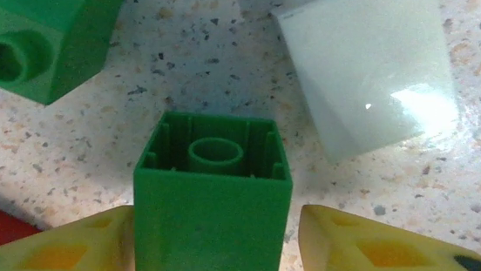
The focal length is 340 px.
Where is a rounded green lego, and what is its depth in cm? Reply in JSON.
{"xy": [22, 6], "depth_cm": 6.1}
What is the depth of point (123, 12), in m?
0.09
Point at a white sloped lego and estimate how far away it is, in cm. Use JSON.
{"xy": [366, 58], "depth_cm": 7.4}
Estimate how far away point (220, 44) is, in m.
0.09
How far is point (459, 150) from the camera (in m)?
0.10
